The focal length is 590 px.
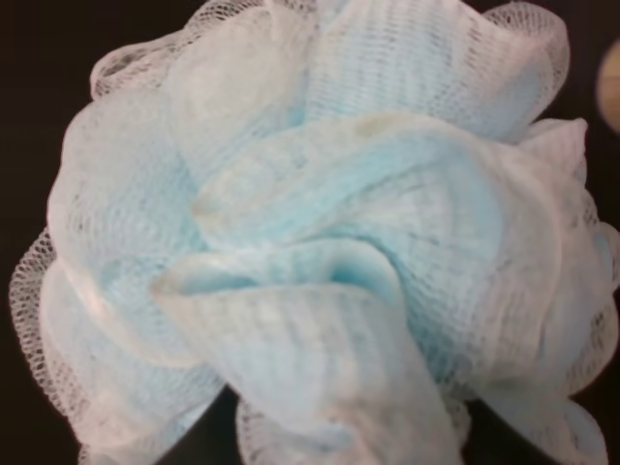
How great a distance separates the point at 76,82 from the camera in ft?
1.036

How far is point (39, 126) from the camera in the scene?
0.320 meters

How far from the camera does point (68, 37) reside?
0.312 m

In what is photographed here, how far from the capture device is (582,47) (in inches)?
12.44

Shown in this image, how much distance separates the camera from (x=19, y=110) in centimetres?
31.8

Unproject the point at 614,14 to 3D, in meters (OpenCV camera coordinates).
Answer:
(0.161, -0.114, 0.313)

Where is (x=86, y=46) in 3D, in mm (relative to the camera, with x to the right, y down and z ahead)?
(-117, -96, 313)

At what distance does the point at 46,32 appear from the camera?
31.2 cm

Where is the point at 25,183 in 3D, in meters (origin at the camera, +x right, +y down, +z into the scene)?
(-0.155, -0.025, 0.324)

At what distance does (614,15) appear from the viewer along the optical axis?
31.3cm

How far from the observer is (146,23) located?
0.311 meters

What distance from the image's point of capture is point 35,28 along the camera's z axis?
1.023ft
